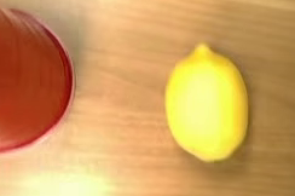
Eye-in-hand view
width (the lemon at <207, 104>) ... 0.049 m.
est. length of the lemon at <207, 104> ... 0.068 m.
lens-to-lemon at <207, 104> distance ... 0.267 m.
